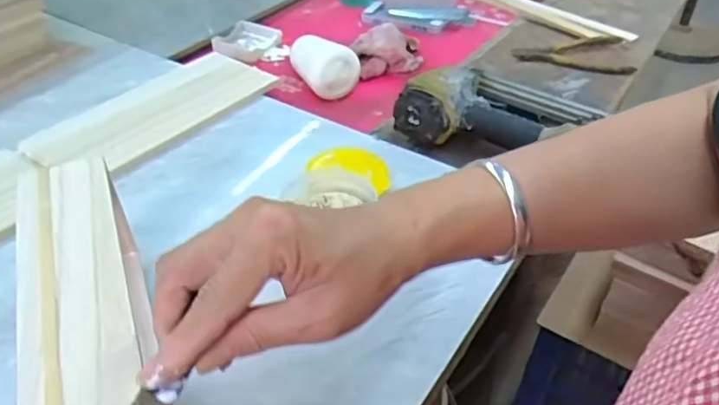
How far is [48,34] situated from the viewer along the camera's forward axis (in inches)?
30.02

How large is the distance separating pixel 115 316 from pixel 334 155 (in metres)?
0.32

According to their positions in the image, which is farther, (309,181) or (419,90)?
(419,90)

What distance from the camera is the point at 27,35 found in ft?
2.43

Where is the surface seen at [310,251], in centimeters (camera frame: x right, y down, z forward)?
(-2.2, 2.2, 27.3)

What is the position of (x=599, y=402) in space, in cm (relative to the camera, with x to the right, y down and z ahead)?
(32.6, 27.3, 83.0)

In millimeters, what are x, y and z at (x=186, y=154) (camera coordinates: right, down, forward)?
(-176, -48, 605)

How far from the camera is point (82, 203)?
1.235 feet

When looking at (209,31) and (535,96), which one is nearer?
(535,96)

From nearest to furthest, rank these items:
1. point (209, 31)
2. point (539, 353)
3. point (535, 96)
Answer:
point (535, 96), point (209, 31), point (539, 353)

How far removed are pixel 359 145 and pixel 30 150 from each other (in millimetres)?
331

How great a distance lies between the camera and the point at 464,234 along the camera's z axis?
0.32m

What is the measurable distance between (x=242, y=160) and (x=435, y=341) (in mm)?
277

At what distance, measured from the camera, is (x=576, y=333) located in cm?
78.2

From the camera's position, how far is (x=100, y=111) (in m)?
0.67

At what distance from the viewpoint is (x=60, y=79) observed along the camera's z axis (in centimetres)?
71.2

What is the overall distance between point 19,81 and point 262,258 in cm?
57.8

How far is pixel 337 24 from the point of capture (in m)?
0.94

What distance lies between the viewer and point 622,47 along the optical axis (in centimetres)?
83.7

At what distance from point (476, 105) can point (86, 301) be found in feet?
1.44

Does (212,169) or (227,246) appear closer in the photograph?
(227,246)

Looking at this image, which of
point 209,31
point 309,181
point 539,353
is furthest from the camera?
point 539,353

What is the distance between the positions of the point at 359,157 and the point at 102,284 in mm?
311
